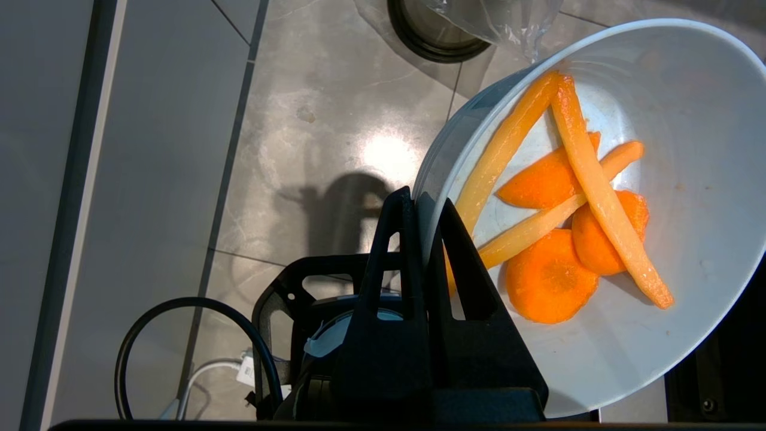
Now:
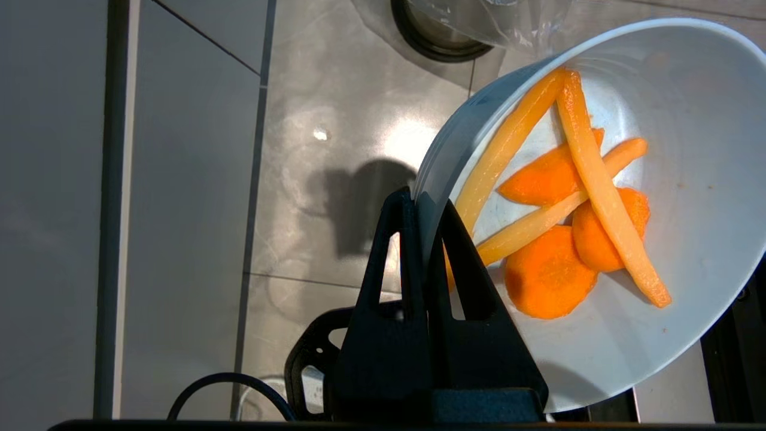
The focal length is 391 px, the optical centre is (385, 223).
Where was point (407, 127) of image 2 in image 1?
[391, 120]
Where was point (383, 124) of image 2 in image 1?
[368, 113]
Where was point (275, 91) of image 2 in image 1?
[262, 68]
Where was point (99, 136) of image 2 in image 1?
[78, 51]
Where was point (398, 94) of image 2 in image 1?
[385, 86]
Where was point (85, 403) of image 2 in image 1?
[23, 338]
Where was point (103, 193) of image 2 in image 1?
[74, 113]
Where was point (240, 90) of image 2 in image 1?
[228, 54]
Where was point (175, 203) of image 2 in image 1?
[148, 149]
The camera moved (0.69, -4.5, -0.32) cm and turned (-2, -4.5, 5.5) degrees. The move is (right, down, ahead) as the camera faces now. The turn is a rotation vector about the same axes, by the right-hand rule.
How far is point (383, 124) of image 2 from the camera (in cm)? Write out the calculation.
Match in image 1: (368, 113)
Lens distortion: small
Corrected for the turn = (368, 113) rotated by (2, 4.5, -5.5) degrees = (387, 99)
Disparity in y = 99 - 124 = -25 px
Pixels from centre = 99 - 223 = -124 px
Depth = (focal length × move down - pixels from centre × move ahead) / disparity = (391 × (-4.5) - (-124) × (-0.32)) / (-25) = (-1759.5 - 39.68) / (-25) = -1799.18 / (-25) = 72.0 cm
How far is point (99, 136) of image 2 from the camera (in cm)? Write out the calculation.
Match in image 1: (78, 51)
Lens distortion: small
Corrected for the turn = (78, 51) rotated by (2, 4.5, -5.5) degrees = (106, 73)
Disparity in y = 73 - 136 = -63 px
Pixels from centre = 73 - 223 = -150 px
Depth = (focal length × move down - pixels from centre × move ahead) / disparity = (391 × (-4.5) - (-150) × (-0.32)) / (-63) = (-1759.5 - 48) / (-63) = -1807.5 / (-63) = 28.7 cm
